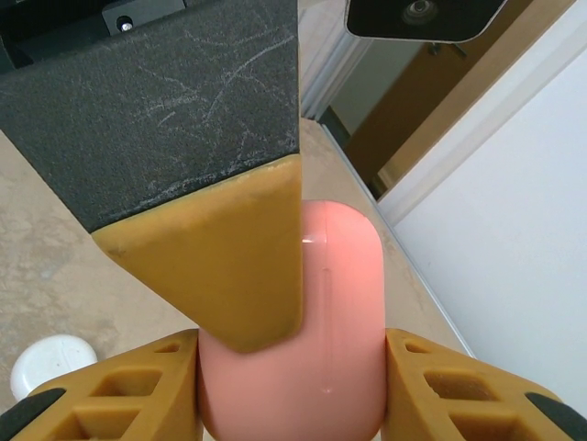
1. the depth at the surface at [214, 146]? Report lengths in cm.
5.6cm or so.
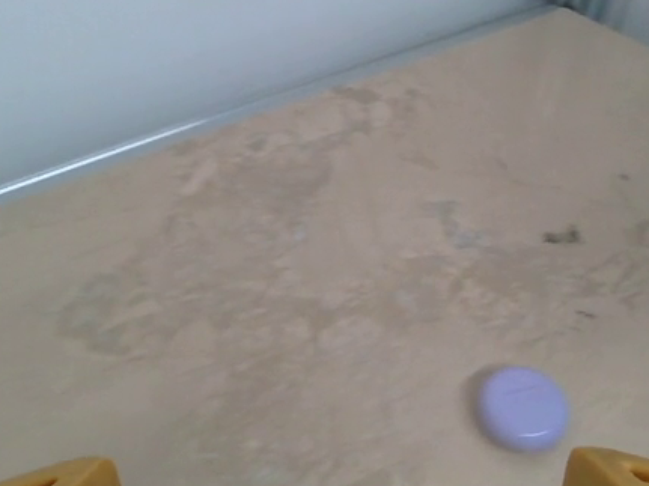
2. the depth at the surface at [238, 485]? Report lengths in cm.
30.6cm or so.
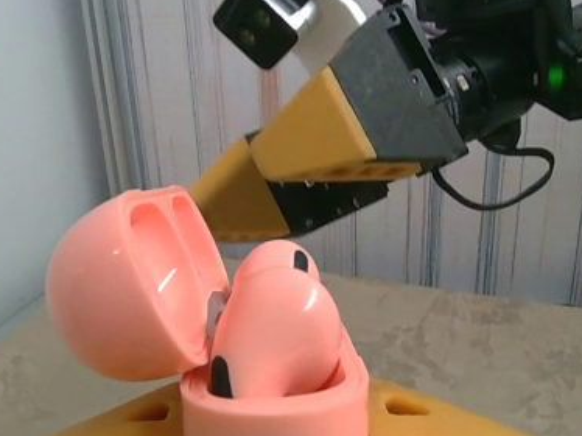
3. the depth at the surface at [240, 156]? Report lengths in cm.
31.8cm or so.
